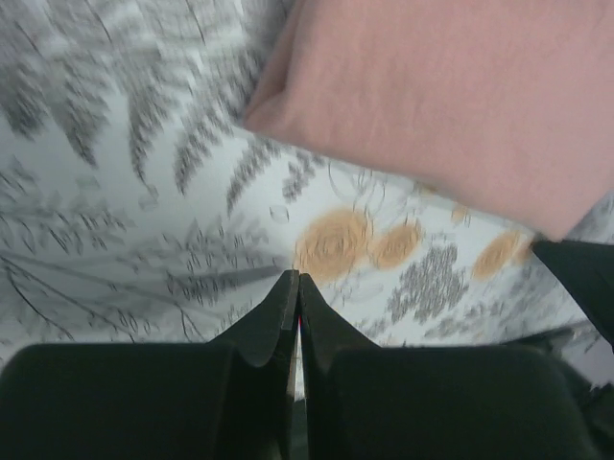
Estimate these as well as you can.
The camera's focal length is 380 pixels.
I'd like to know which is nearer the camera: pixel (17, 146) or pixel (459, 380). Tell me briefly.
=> Pixel (459, 380) is nearer the lens.
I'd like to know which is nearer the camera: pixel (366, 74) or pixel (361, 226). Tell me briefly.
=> Pixel (366, 74) is nearer the lens.
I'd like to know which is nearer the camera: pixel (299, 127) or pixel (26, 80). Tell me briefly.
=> Pixel (26, 80) is nearer the lens.
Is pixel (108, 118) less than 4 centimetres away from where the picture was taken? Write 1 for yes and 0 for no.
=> 0
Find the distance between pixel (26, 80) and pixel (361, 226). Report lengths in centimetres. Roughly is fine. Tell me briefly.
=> Roughly 12 centimetres.
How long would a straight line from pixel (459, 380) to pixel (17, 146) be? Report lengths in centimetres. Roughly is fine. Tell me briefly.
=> Estimated: 10 centimetres.
